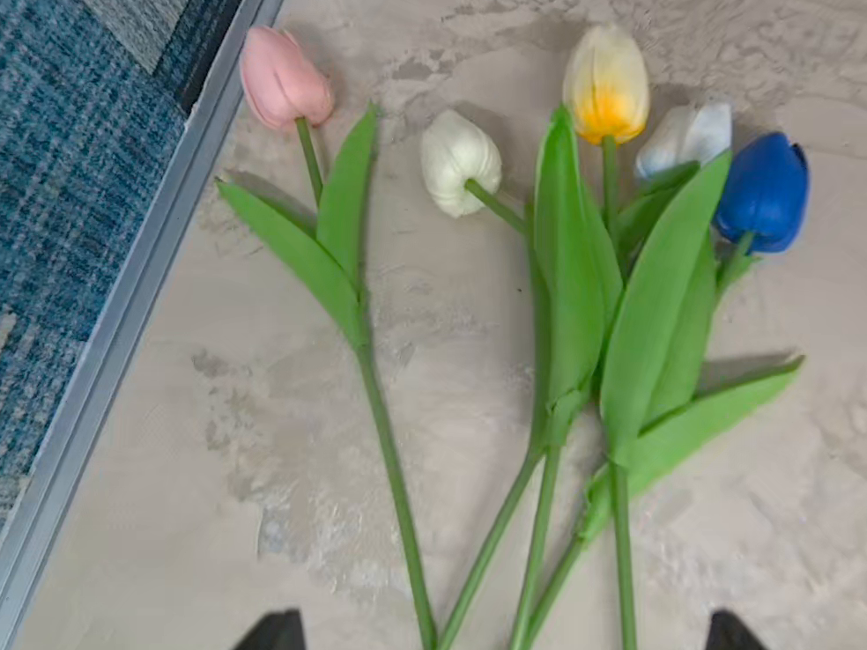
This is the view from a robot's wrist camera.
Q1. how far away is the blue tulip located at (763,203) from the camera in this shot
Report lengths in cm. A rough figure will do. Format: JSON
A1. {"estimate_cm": 22}

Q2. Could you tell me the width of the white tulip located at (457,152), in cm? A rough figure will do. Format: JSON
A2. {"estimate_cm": 4}

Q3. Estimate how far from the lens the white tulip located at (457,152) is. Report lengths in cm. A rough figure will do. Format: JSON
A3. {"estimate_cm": 25}

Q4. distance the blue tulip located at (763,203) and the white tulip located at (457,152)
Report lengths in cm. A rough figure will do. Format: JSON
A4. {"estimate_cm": 12}

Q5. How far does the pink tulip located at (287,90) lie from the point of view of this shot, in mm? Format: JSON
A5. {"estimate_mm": 274}

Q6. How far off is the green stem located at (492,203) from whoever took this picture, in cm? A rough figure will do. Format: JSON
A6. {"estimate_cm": 25}

